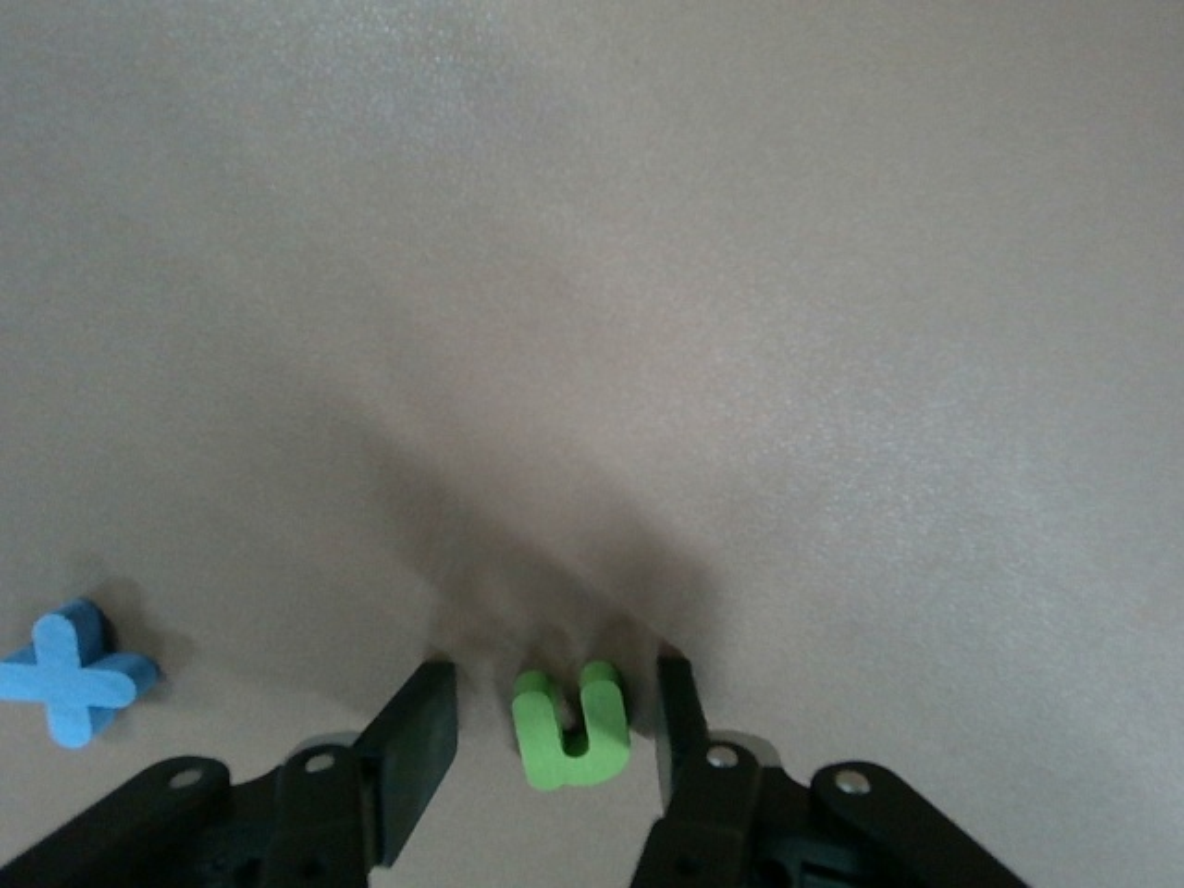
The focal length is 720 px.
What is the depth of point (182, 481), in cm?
14.1
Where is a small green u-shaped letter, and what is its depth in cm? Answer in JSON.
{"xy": [585, 759], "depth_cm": 14.6}
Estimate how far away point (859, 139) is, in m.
0.13
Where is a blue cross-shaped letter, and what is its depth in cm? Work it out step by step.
Pixel: (63, 670)
Opposite edges: (33, 637), (113, 717)
Size in the image = √((113 - 33)² + (717 - 637)²) = 113 px
True size ≈ 2.3 cm
Depth = focal length × true size / size in the image = 720 × 2.3 / 113 = 14.7 cm
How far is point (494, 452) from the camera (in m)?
0.14
